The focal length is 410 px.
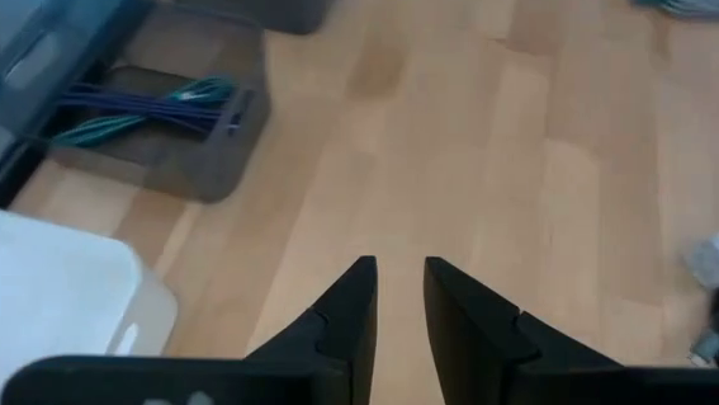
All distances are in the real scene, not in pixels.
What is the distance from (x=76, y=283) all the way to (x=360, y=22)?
37.7cm

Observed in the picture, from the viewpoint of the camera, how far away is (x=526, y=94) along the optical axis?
1.354 ft

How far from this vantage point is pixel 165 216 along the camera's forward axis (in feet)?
1.13

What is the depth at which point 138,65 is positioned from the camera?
1.391ft

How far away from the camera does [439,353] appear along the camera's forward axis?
0.294 feet

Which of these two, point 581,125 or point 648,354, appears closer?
point 648,354

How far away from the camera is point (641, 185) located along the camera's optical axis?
1.192 ft

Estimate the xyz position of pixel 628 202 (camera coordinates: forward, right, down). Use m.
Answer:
(0.356, 0.231, 0.000)

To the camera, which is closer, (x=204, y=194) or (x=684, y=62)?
(x=204, y=194)

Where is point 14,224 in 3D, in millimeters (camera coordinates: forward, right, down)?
(254, -221, 14)

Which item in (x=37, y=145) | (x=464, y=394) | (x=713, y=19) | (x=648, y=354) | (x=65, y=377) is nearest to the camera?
(x=65, y=377)

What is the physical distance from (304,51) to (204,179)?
0.20 meters

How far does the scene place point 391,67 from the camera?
427 millimetres

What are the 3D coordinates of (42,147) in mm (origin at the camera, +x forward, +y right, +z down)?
(335, -266, -46)

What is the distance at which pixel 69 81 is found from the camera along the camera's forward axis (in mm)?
374

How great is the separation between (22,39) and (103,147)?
0.341ft

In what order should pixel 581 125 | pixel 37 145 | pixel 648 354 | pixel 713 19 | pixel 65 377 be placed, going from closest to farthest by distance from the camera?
1. pixel 65 377
2. pixel 648 354
3. pixel 37 145
4. pixel 581 125
5. pixel 713 19

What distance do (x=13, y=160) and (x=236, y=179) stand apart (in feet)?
0.66

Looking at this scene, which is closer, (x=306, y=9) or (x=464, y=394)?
(x=464, y=394)

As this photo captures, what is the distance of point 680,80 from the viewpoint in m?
0.42

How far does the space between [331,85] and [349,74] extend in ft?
0.08

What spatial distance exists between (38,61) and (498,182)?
41.5 centimetres

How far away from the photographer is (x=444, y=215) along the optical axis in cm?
34.8
